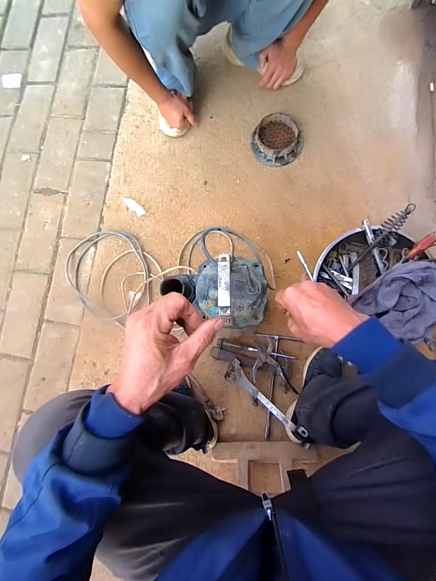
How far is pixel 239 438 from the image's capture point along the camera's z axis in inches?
32.19

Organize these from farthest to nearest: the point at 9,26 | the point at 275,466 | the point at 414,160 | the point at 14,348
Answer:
the point at 9,26 → the point at 14,348 → the point at 414,160 → the point at 275,466

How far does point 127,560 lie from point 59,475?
0.230 meters

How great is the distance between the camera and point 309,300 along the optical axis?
351mm

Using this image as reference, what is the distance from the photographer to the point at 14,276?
41.72 inches

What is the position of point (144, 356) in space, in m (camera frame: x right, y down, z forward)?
(-0.076, 0.068, 0.266)

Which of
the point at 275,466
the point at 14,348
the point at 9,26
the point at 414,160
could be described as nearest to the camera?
the point at 275,466

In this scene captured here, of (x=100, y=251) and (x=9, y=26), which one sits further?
(x=9, y=26)

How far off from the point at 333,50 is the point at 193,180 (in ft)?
2.332

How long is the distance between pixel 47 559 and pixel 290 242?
85.9cm

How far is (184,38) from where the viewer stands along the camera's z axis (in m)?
0.614

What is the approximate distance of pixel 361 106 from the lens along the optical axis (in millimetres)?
923

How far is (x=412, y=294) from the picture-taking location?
62.4cm

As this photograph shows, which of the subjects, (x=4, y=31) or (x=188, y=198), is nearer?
(x=188, y=198)

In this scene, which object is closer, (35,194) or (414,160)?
(414,160)

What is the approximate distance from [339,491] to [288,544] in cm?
20.3

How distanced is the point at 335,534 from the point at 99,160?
1.260 meters

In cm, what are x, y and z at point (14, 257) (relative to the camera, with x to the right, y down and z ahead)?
(-84.2, -13.5, 106.5)

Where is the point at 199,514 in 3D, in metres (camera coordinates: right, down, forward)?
(-0.028, 0.344, 0.396)

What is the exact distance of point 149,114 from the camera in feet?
3.336

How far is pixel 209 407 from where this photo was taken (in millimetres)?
807

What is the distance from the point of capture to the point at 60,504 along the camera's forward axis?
257 mm

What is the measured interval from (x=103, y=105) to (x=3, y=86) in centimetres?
51.8
